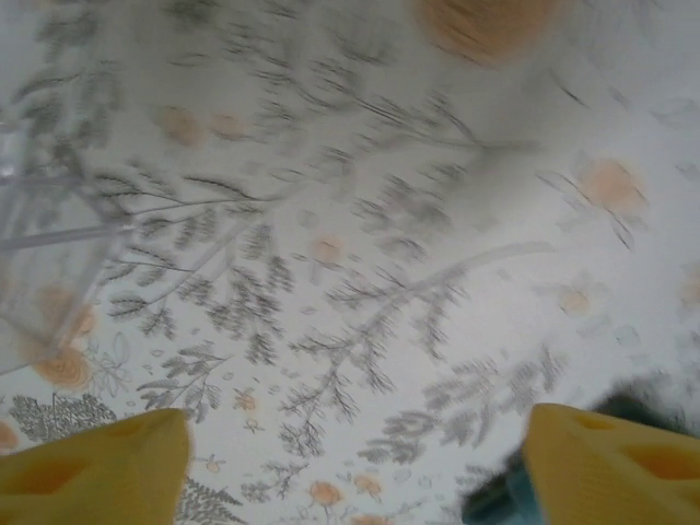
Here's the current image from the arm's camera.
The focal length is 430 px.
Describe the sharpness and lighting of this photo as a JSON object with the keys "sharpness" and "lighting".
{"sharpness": "blurry, especially toward the top", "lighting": "dim and uneven"}
Under 99 millimetres from the camera, the box at (45, 273)? Reply YES or NO.
NO
How far away from the viewer does the spot at (513, 501) sit? I need it in millimetres. A rough figure will do. Say it as you would aloud.
one hundred eighty-four millimetres
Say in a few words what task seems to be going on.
Moving a gripper over a tabletop, perhaps to pick something up
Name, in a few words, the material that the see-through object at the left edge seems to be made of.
Clear plastic
